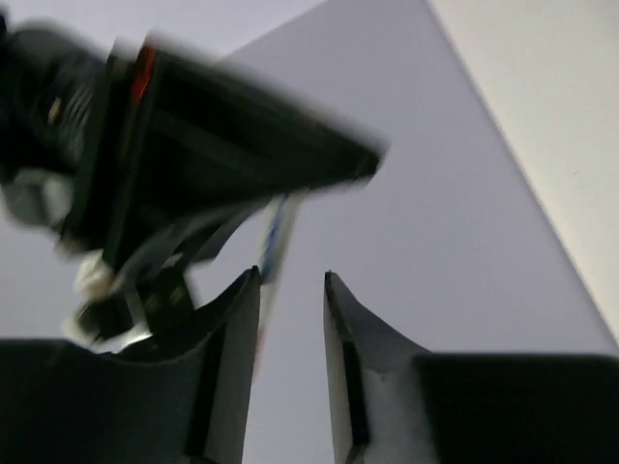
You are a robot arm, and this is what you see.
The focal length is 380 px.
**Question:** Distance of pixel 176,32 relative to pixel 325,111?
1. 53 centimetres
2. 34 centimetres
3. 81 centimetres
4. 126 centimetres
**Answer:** 2

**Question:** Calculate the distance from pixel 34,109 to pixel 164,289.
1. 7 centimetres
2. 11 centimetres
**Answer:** 2

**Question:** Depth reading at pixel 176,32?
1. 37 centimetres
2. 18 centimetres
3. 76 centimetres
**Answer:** 3

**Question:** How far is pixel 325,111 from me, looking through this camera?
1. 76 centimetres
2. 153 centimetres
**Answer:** 1

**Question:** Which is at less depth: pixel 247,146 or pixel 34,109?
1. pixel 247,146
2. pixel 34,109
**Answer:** 1

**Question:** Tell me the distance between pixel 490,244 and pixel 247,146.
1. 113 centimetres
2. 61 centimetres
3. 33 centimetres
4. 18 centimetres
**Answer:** 2

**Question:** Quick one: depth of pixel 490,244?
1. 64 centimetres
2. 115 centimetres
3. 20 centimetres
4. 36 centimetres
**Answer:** 1

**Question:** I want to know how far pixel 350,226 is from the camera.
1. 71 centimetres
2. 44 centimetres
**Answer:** 1

